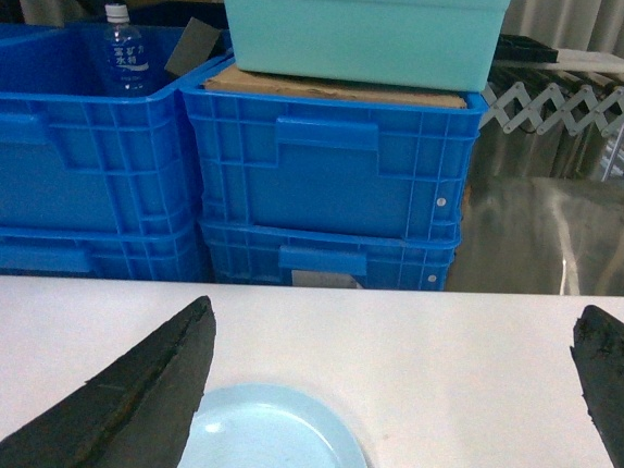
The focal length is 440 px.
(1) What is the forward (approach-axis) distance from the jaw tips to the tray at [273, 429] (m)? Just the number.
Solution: 0.131
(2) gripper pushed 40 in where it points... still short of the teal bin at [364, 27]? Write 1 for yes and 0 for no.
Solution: 0
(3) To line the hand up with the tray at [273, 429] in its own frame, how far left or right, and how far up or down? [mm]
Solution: left by 74, down by 243
